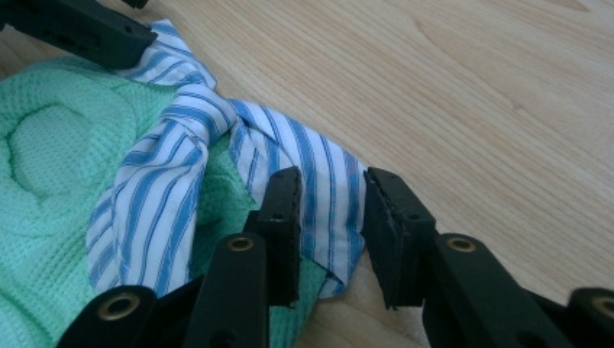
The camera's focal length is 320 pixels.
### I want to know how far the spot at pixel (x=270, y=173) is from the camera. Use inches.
3.7 in.

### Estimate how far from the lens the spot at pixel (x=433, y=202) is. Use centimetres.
11.3 cm.

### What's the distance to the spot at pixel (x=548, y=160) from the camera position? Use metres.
0.116 m.

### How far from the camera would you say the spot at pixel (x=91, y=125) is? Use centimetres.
12.7 cm.

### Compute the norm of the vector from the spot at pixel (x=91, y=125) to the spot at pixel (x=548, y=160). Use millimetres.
177 mm.

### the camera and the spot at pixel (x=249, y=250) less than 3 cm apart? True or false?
False.

